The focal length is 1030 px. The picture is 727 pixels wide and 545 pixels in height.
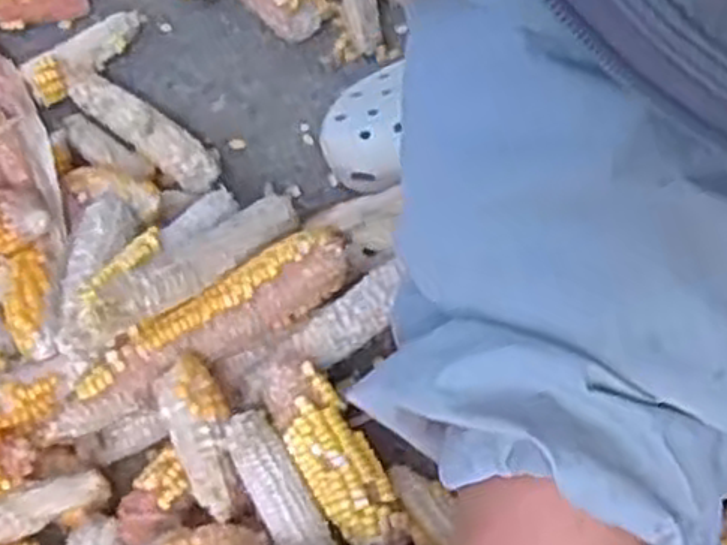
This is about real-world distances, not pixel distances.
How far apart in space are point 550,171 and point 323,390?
1.118 ft

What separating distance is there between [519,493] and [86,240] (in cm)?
44.1

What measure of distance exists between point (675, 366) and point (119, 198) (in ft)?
1.58

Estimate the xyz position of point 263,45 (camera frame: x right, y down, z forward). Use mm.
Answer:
(-77, -176, 816)

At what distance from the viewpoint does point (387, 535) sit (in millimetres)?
542

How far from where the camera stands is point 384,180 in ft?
2.27

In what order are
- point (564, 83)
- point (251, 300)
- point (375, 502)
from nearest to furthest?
1. point (564, 83)
2. point (375, 502)
3. point (251, 300)

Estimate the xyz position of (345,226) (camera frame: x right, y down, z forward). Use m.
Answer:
(-0.011, -0.029, 0.667)

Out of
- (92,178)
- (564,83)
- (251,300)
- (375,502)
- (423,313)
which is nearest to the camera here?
(564,83)

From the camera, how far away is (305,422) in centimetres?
56.5

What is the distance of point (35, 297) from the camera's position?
622 mm

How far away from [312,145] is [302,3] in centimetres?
11.9

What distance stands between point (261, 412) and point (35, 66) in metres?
0.38

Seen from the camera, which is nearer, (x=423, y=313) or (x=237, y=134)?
(x=423, y=313)

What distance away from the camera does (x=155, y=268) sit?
587 mm

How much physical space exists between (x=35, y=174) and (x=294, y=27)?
0.768 feet

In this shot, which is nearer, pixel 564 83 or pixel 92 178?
pixel 564 83

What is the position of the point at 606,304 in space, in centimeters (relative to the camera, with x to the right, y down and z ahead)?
(6.2, 0.8, 25.7)

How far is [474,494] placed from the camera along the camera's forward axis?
276 millimetres

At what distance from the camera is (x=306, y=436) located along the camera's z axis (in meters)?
0.56

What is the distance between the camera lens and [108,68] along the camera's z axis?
828 mm

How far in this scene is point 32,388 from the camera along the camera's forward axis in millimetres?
591
